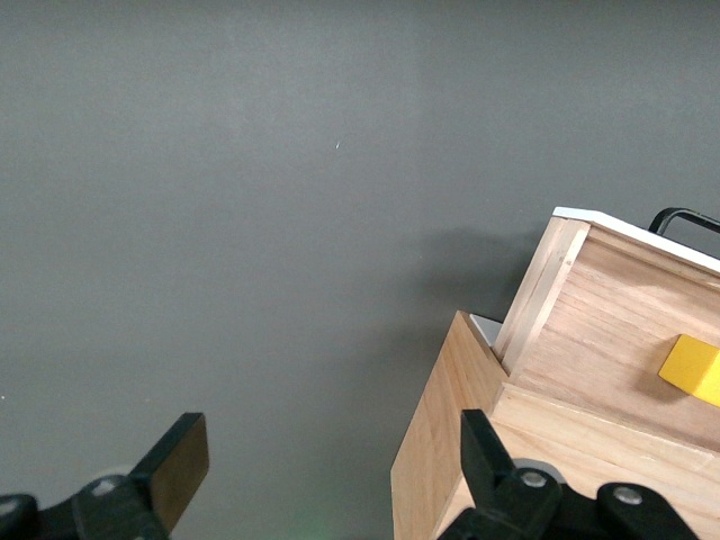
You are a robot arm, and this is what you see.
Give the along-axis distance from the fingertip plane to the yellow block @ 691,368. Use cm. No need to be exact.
22 cm
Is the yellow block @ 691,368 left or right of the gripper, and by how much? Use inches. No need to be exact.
right 12 in
